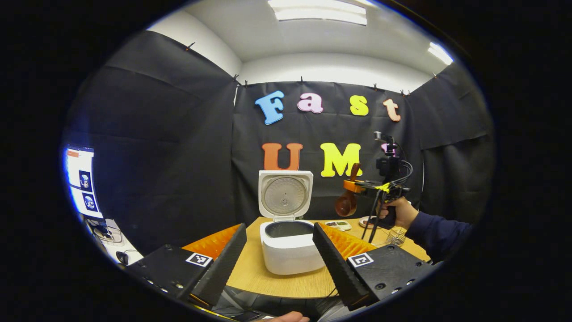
At what distance from the camera does the spot at (201, 109) appear? No need to be exact.

Around 80 cm

Given the spot at (321, 75) and the spot at (348, 124), return the one closer to the camera.

The spot at (348, 124)

I want to know how far the spot at (244, 154) is from the spot at (201, 109). No need to be exact.

Around 54 cm

Guess how far the spot at (218, 143) is from the lens. No need to be exact.

Around 100 cm

please estimate depth for the spot at (369, 145)
No need to be exact.

Around 105 cm

Give me the depth of the spot at (326, 83). No need to be exact.

Around 114 cm

Find the depth of the spot at (244, 154). No need to be exact.

Around 114 cm

